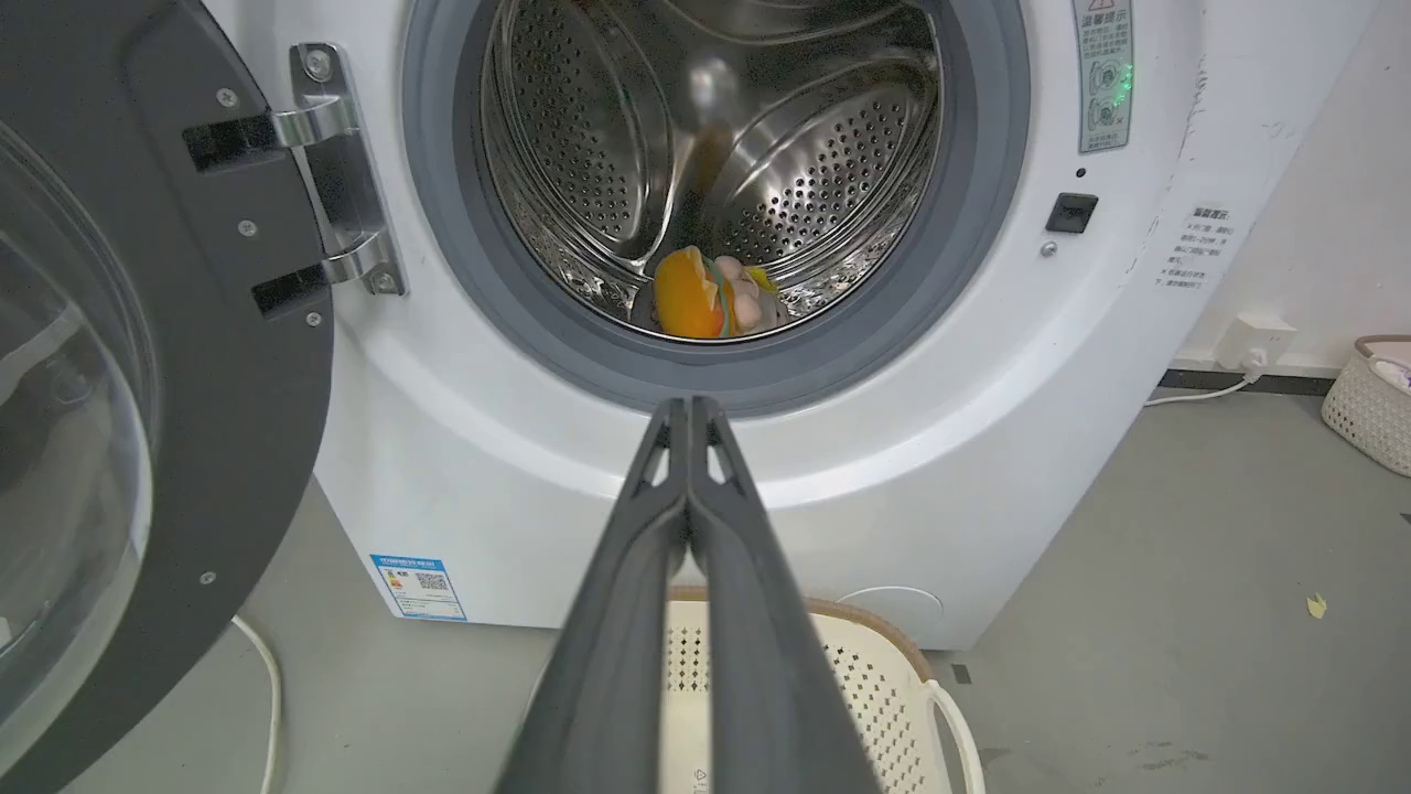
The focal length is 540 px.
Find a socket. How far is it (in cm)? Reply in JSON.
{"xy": [1257, 332], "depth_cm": 88.5}
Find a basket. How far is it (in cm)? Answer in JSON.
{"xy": [894, 696], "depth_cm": 44.3}
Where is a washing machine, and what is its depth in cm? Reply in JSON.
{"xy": [355, 200], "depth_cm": 31.0}
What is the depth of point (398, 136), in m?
0.29
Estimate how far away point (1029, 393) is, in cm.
35.0
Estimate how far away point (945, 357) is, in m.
0.36
